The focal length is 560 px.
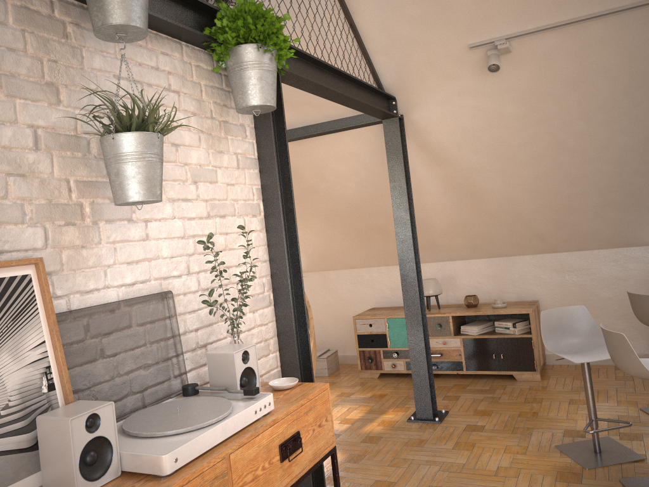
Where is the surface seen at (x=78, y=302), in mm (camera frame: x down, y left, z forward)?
(250, 741, 1690)

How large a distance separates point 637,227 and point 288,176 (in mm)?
3678

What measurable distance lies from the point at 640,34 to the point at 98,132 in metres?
3.35

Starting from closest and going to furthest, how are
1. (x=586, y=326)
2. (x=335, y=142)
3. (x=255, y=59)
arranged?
(x=255, y=59)
(x=586, y=326)
(x=335, y=142)

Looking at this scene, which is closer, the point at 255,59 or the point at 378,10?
the point at 255,59

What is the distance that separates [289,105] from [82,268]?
3138 millimetres

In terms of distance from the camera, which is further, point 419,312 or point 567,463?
point 419,312

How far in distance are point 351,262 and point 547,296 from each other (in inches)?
81.4

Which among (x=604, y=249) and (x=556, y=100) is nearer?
(x=556, y=100)

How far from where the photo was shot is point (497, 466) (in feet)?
11.2

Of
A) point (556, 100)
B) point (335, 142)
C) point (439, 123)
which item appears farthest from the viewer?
point (335, 142)

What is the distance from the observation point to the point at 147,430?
60.9 inches

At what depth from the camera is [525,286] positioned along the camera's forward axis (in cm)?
559

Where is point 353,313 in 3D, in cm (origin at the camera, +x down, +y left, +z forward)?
(108, -33, 643)

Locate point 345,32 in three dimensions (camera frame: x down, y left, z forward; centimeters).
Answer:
(-132, -15, 397)

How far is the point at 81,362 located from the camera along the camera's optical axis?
1.65m

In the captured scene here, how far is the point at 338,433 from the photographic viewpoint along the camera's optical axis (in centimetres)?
426

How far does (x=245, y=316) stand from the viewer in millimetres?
2443

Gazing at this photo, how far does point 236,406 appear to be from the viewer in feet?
5.68

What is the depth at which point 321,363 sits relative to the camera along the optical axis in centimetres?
602

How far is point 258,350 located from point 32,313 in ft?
3.84

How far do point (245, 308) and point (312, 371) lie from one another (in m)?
0.53

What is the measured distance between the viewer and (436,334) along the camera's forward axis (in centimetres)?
540
